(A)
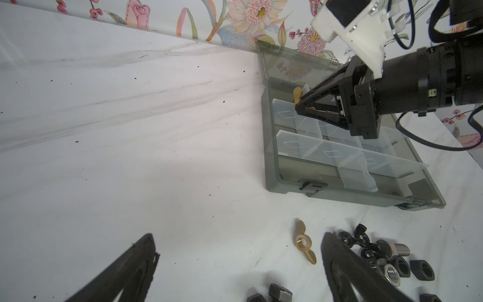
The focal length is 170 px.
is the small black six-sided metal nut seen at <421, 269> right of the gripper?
yes

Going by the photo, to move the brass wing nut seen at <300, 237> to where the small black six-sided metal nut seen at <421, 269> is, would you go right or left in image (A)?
right

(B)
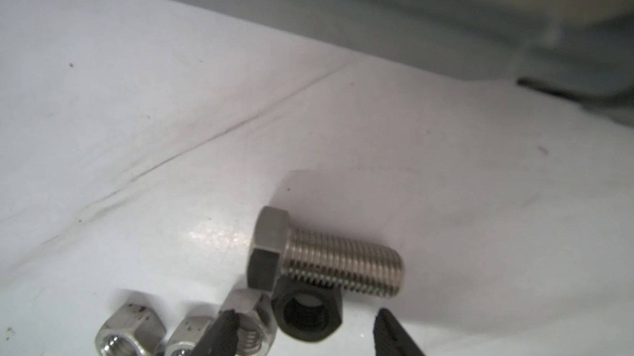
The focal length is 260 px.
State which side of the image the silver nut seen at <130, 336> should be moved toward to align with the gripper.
right

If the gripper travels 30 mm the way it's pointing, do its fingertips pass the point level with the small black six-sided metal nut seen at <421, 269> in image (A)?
no

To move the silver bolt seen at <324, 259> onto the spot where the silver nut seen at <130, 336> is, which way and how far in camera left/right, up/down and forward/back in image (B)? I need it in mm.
79 to the left, 38 down, 29 forward

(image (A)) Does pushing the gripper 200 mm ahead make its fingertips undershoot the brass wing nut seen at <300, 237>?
no

